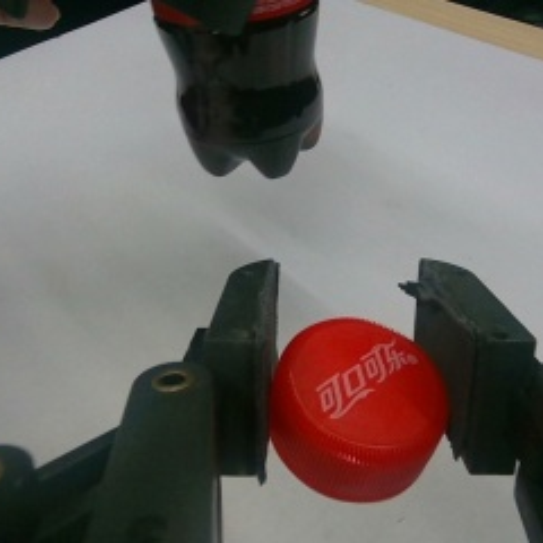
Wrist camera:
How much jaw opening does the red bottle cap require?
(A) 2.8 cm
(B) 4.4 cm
A
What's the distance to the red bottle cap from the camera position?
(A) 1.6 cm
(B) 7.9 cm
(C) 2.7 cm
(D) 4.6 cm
B
